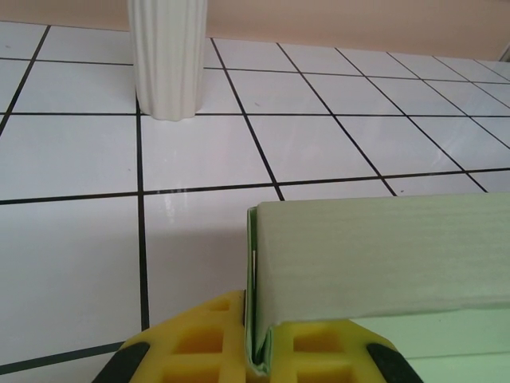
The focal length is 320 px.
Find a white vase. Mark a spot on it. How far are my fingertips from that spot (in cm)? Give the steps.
Where the fingertips would meet: at (258, 308), depth ≈ 9.4 cm
White vase: at (167, 27), depth ≈ 22.6 cm
Forward = object depth - fingertip depth = 22.6 - 9.4 = 13.2 cm
Right of the fingertips ≈ -6.3 cm
Down from the fingertips ≈ -15.4 cm
Total distance = sqrt(forward^2 + right^2 + down^2) = sqrt(13.2^2 + (-6.3)^2 + (-15.4)^2) = 21.2 cm
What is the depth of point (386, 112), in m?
0.370
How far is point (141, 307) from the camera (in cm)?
16.1
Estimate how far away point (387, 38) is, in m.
0.553
